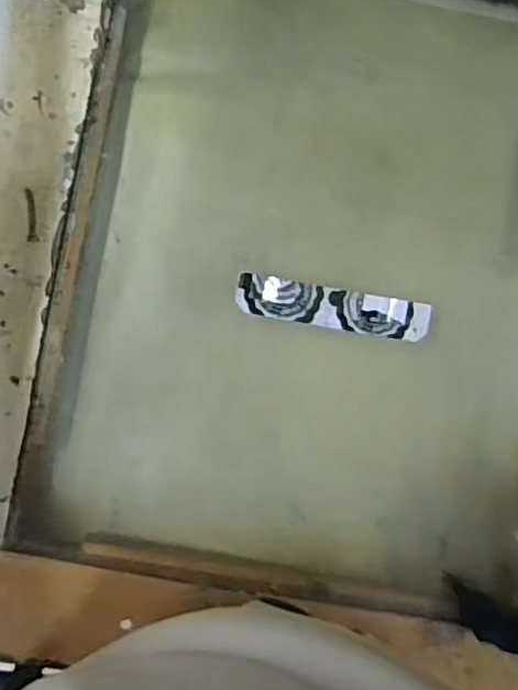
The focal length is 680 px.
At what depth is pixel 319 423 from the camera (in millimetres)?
590

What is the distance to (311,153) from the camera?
0.568 metres

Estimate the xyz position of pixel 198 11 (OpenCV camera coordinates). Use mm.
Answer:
(-49, -270, 529)

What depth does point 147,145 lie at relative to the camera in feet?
1.801

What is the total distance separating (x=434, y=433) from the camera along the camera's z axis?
594mm

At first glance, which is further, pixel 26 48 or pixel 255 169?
pixel 255 169

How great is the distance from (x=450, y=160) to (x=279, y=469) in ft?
0.999

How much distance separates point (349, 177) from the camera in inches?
22.59

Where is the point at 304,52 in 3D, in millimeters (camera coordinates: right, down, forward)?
(38, -245, 548)

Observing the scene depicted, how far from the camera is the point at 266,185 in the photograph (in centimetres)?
56.9

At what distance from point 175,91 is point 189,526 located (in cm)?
36.0

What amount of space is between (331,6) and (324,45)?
3.1 centimetres

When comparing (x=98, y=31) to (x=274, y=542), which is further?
(x=274, y=542)

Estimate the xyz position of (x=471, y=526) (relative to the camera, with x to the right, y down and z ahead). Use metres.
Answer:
(0.181, 0.154, 0.593)

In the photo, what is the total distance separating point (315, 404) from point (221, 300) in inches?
4.72

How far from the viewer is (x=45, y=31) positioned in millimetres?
505

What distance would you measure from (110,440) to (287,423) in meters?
0.147

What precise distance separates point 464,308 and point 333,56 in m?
0.242

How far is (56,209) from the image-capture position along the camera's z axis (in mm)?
516

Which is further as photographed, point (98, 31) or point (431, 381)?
point (431, 381)

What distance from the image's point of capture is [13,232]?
0.515m
